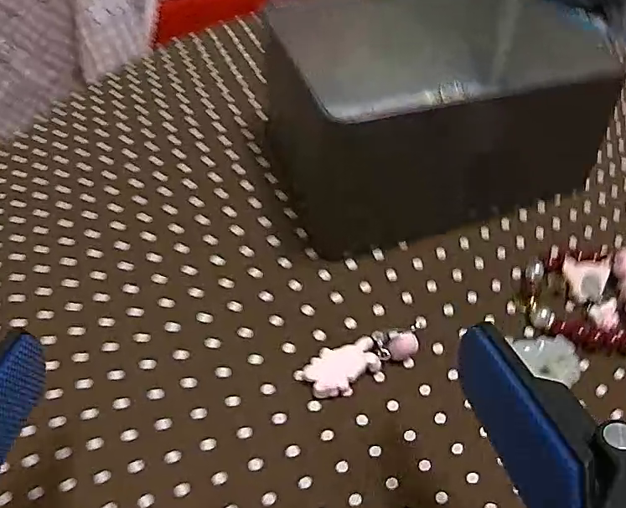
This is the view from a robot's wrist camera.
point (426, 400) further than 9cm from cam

yes

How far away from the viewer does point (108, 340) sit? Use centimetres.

17.6cm

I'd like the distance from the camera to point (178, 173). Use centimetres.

23.5cm

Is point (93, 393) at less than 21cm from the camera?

yes

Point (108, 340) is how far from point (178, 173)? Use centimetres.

9.2cm

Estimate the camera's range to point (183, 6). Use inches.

48.1in

